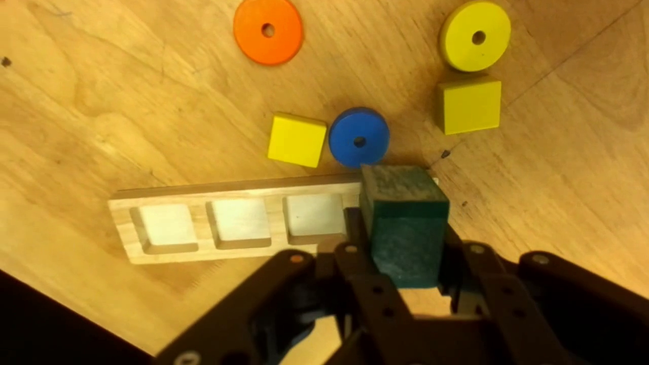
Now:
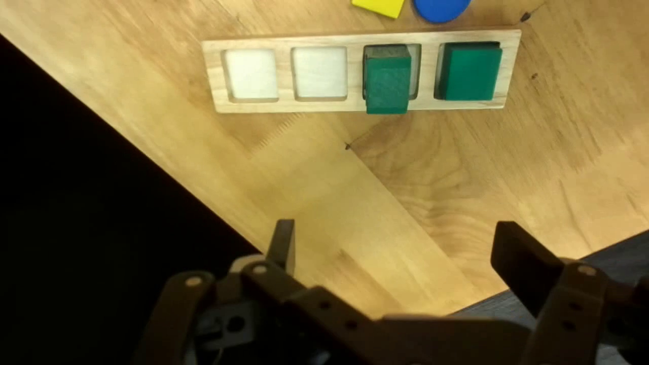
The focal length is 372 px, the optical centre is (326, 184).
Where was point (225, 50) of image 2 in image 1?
[135, 207]
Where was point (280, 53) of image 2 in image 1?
[195, 207]
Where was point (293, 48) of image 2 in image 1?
[208, 202]
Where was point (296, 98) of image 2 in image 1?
[217, 246]
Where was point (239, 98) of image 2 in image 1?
[157, 248]
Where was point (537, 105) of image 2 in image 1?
[472, 228]
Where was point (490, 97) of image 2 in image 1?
hidden
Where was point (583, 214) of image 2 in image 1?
hidden
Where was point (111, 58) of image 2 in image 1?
[15, 218]
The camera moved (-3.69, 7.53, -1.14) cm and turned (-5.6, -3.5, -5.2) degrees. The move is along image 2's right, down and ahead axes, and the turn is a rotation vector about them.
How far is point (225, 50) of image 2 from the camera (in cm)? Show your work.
In image 1: (135, 207)
Lens distortion: small
Without the rotation = (135, 207) rotated by (5.6, 3.5, 5.2) degrees = (163, 155)
Disparity in y = 155 - 50 = 105 px
Pixels from centre = 155 - 184 = -29 px
Depth = (focal length * move down - pixels from centre * move ahead) / disparity = (372 * 7.53 - (-29) * (-1.14)) / 105 = (2801.16 - 33.06) / 105 = 2768.1 / 105 = 26.4 cm
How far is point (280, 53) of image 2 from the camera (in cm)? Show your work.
In image 1: (195, 207)
Lens distortion: small
Without the rotation = (195, 207) rotated by (5.6, 3.5, 5.2) degrees = (220, 160)
Disparity in y = 160 - 53 = 107 px
Pixels from centre = 160 - 184 = -24 px
Depth = (focal length * move down - pixels from centre * move ahead) / disparity = (372 * 7.53 - (-24) * (-1.14)) / 107 = (2801.16 - 27.36) / 107 = 2773.8 / 107 = 25.9 cm
